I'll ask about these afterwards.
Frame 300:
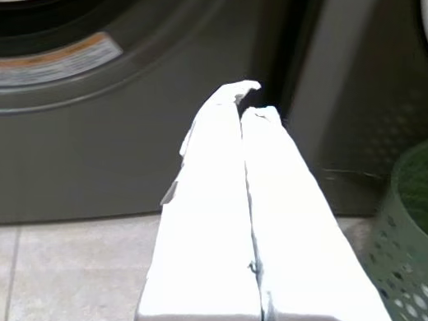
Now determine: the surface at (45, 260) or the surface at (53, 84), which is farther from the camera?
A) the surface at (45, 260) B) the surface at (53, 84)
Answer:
A)
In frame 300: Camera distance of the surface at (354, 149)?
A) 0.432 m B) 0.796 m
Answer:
B)
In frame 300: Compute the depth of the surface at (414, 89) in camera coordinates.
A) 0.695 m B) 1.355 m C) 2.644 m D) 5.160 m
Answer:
A)
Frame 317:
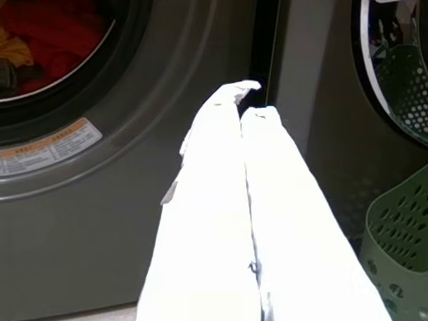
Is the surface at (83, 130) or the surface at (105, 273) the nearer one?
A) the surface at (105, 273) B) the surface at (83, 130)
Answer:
B)
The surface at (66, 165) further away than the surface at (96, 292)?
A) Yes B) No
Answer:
B)
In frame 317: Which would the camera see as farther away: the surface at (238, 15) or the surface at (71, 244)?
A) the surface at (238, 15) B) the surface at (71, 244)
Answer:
B)
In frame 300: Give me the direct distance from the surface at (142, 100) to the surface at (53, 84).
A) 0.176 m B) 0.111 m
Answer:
B)
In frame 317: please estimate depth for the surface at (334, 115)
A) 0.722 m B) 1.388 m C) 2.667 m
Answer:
A)
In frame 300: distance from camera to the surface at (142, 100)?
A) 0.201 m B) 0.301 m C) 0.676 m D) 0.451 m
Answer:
C)
